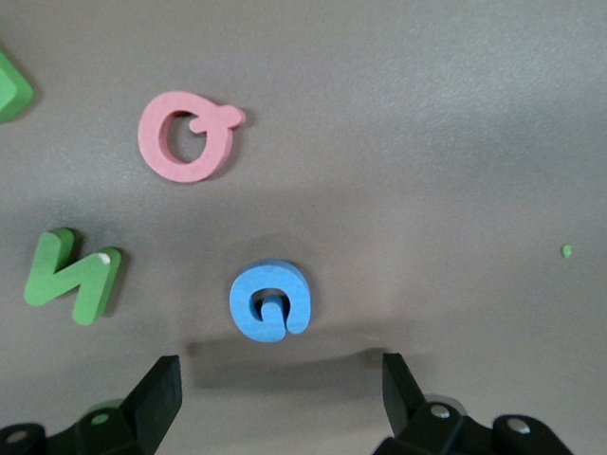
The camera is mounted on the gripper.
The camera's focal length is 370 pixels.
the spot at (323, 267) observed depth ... 14 centimetres
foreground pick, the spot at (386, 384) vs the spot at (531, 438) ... the spot at (531, 438)
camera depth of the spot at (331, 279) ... 15 centimetres
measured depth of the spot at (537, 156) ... 13 centimetres
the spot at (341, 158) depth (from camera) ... 14 centimetres
